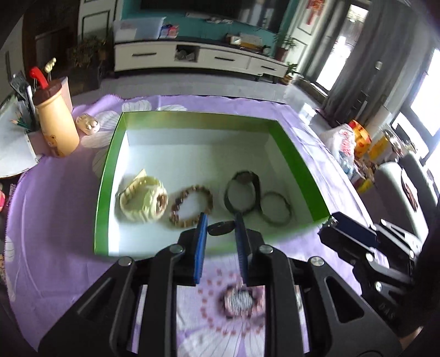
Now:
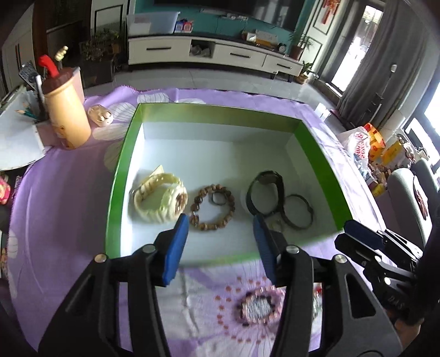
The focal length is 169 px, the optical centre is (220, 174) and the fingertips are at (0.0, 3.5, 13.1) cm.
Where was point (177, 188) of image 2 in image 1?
[157, 189]
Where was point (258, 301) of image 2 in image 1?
[240, 294]
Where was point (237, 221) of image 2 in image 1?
[216, 218]
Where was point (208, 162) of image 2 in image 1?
[188, 165]
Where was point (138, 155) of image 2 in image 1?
[123, 160]
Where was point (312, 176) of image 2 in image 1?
[289, 174]
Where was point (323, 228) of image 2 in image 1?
[301, 223]
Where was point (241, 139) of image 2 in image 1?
[219, 142]
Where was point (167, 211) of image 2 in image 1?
[148, 211]
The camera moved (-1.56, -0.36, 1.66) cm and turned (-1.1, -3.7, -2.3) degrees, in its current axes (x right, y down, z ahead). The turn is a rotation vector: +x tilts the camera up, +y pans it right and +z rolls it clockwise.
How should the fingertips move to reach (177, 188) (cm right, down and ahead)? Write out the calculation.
Match in image 1: (157, 189)
Lens distortion: small
Corrected for the turn = (157, 189) rotated by (1.1, 3.7, 2.3) degrees = (169, 183)
Parallax in x = 169 − 177 = -8 px, too small to triangulate
Depth ≈ 17.9 cm
Right of the camera ≈ -4.7 cm
Down from the camera ≈ 1.6 cm
Offset = (right, down, depth) − fingertips = (-4.7, 1.6, 17.9) − (0.0, 3.5, 13.1) = (-4.7, -1.9, 4.8) cm
Is that point where the fingertips would close? no
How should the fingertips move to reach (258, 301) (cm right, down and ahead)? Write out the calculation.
Match in image 1: (240, 294)
Lens distortion: too large to triangulate
Depth ≈ 15.7 cm
Right of the camera ≈ 4.6 cm
Down from the camera ≈ 15.3 cm
Offset = (right, down, depth) − fingertips = (4.6, 15.3, 15.7) − (0.0, 3.5, 13.1) = (4.6, 11.8, 2.6) cm
Is that point where the fingertips would close? no
